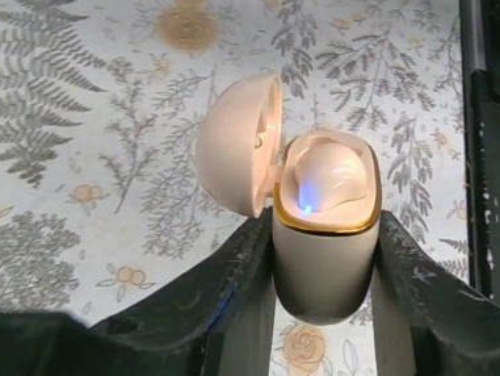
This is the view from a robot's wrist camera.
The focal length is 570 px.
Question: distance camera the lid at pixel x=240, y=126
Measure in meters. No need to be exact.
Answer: 0.11 m

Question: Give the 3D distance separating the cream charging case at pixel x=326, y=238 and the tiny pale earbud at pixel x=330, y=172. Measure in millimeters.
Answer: 13 mm

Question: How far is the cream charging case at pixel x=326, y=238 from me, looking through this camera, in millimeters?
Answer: 108 mm

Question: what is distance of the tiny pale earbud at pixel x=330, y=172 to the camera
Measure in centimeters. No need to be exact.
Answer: 11 cm

